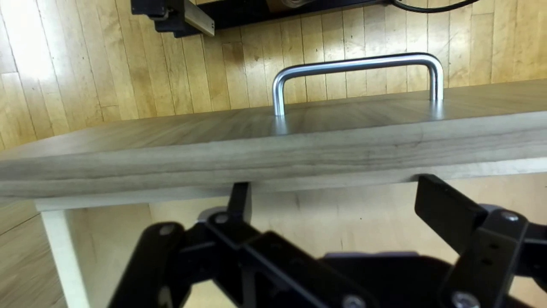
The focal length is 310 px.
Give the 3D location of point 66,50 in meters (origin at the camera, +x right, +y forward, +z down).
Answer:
(-0.593, 0.889, -0.294)

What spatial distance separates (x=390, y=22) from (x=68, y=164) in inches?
33.72

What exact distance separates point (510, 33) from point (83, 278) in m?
1.031

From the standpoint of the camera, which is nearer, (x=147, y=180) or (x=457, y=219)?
(x=457, y=219)

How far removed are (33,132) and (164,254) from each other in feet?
3.658

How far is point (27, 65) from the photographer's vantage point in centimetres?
90.4

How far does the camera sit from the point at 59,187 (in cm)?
15.7

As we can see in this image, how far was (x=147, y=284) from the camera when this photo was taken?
0.277ft

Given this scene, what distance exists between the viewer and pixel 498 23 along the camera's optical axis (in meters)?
0.808

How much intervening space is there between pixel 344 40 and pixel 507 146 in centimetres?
76.9

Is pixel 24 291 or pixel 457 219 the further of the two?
pixel 24 291

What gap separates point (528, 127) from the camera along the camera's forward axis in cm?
13.6

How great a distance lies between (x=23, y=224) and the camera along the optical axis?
0.659 m

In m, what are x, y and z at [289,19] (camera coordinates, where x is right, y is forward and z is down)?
(0.036, 0.835, -0.358)

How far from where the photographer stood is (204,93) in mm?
900

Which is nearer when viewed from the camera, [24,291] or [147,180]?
[147,180]

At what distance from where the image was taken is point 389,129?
0.140m
